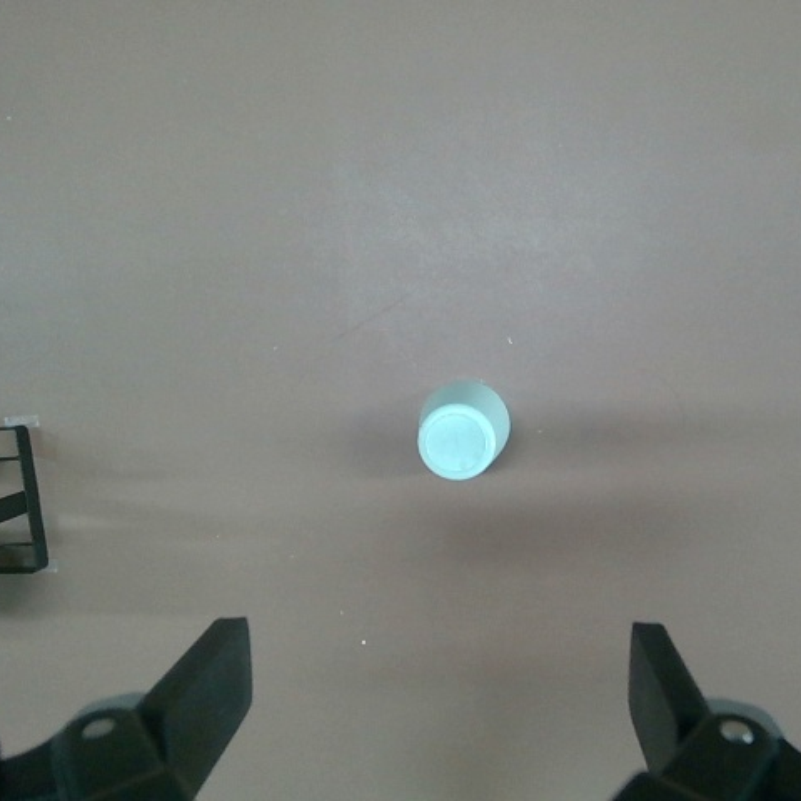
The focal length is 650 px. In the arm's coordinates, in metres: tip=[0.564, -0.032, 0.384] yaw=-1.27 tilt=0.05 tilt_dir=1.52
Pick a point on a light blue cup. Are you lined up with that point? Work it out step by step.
Light blue cup: pixel (464, 424)
Where the gripper would land: (489, 444)
Error right in the image ≈ -0.016 m
Error up in the image ≈ 0.015 m
Image right, in the arm's axes = (cos(yaw), sin(yaw)) = (cos(-1.27), sin(-1.27)) = (0.296, -0.955)
Image up, in the arm's axes = (-sin(yaw), cos(yaw)) = (0.955, 0.296)
Move = error right × image right + error up × image up = -0.016 × (0.296, -0.955) + 0.015 × (0.955, 0.296) = (0.010, 0.020) m
Goal = tip + move = (0.564, -0.032) + (0.010, 0.020) = (0.574, -0.012) m
Distance to move = √(0.010² + 0.020²) = 0.022 m
Lined up (within 0.02 m)? 0.022 ≥ 0.02, so no
